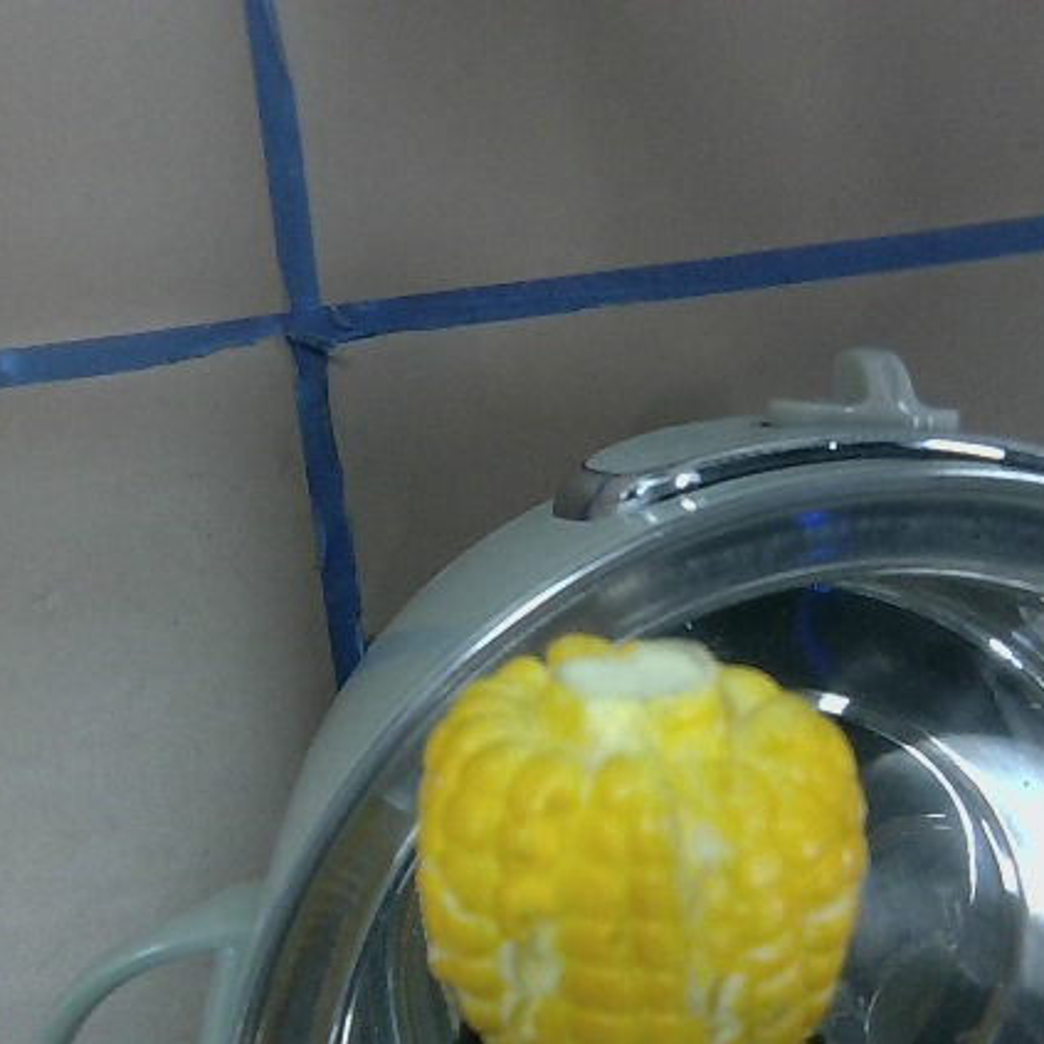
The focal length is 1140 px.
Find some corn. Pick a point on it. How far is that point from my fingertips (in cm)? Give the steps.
Where the fingertips would meet: at (621, 1007), depth ≈ 16.0 cm
Corn: at (642, 815), depth ≈ 12.2 cm
Forward = object depth - fingertip depth = 12.2 - 16.0 = -3.8 cm
Right of the fingertips ≈ -0.1 cm
Down from the fingertips ≈ -3.4 cm
Total distance = sqrt(forward^2 + right^2 + down^2) = sqrt((-3.8)^2 + (-0.1)^2 + (-3.4)^2) = 5.1 cm
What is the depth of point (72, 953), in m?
0.319
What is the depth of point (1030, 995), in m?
0.298
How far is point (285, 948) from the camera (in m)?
0.187
